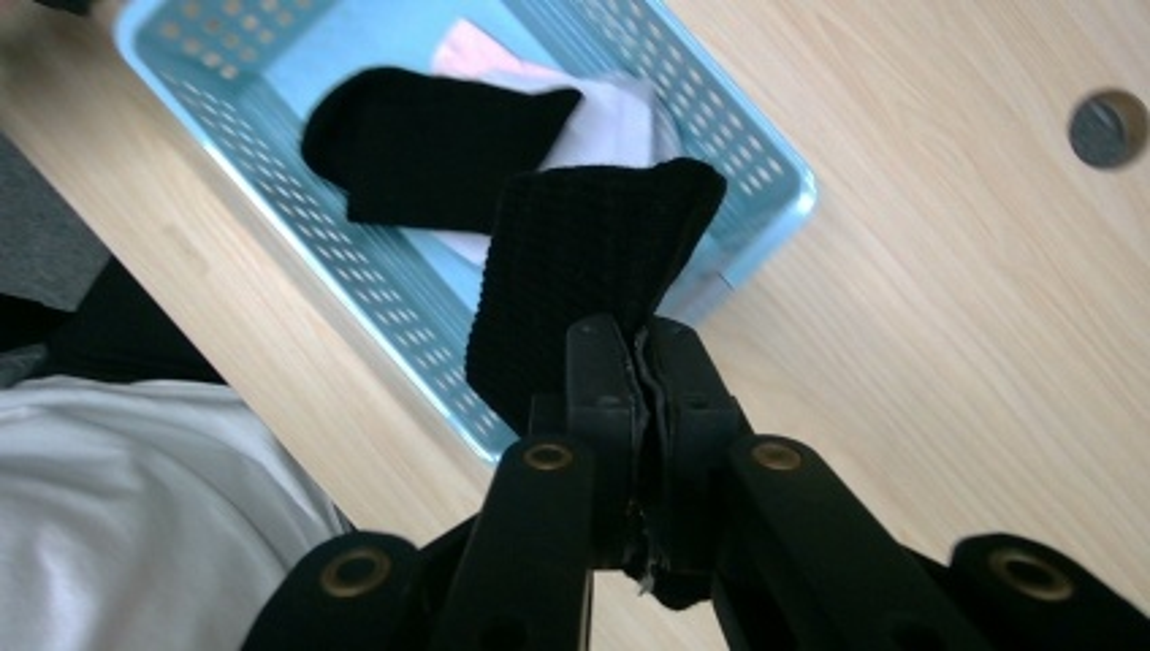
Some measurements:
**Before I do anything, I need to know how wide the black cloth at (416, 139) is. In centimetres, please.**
Approximately 8.4 centimetres

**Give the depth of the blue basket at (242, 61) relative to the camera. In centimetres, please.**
Approximately 34.7 centimetres

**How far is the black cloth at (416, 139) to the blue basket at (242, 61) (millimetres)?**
Approximately 123 millimetres

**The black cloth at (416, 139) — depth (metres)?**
Approximately 0.326 metres

